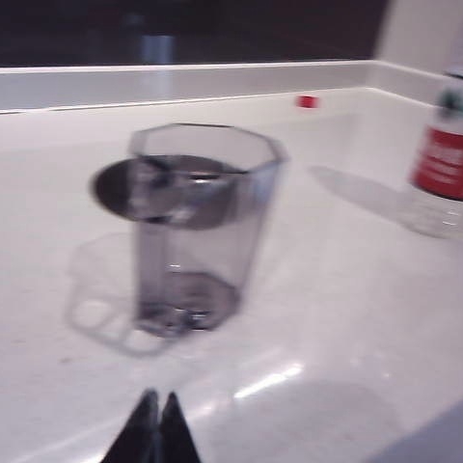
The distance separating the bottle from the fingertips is 34 centimetres.
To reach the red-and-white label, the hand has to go right.
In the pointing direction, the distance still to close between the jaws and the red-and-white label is 27 centimetres.
